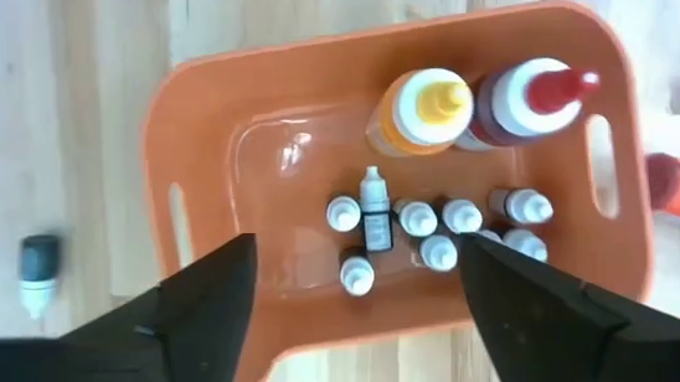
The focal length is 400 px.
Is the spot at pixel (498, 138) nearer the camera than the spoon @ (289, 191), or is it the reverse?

spoon not found

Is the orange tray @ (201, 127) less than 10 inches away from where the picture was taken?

yes

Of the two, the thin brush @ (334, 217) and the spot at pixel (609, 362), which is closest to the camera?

not in frame

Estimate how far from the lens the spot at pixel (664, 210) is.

about 8.7 inches

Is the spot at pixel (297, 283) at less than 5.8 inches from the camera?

no

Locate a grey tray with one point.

no grey tray visible

